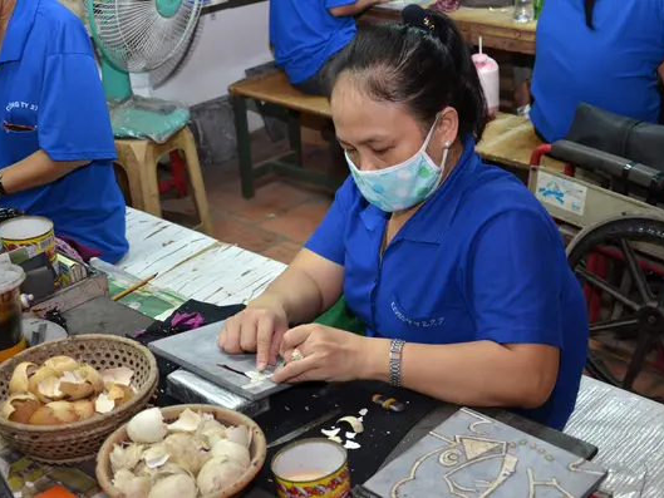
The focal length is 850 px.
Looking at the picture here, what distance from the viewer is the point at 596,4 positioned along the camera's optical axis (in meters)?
2.92

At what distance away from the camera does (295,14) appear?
4179mm

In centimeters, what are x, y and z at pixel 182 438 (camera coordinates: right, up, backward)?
(-21, -26, -117)

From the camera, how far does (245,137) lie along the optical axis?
4.55 metres

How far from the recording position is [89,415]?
1.26 metres

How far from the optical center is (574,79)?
3070mm

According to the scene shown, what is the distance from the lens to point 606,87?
302cm

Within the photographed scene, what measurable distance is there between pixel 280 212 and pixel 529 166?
1693 millimetres

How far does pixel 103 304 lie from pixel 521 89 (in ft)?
10.5

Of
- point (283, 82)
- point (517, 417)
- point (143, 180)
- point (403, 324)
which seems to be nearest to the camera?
point (517, 417)

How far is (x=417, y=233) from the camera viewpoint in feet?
5.01

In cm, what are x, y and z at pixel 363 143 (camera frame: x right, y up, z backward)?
(5, 18, -145)

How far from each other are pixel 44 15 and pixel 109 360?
134 cm

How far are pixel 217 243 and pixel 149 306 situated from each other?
2.05 ft

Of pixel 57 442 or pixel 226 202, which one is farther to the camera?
pixel 226 202

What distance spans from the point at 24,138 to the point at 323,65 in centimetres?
192

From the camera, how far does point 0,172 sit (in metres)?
2.42

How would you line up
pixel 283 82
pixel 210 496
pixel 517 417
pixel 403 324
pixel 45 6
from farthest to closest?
pixel 283 82, pixel 45 6, pixel 403 324, pixel 517 417, pixel 210 496

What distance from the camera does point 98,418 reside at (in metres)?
1.22

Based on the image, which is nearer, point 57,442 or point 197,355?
point 57,442

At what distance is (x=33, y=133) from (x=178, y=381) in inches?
54.0

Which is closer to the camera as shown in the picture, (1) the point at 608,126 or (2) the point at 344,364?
(2) the point at 344,364

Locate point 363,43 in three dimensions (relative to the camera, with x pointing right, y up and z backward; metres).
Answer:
(0.05, 0.36, -1.48)
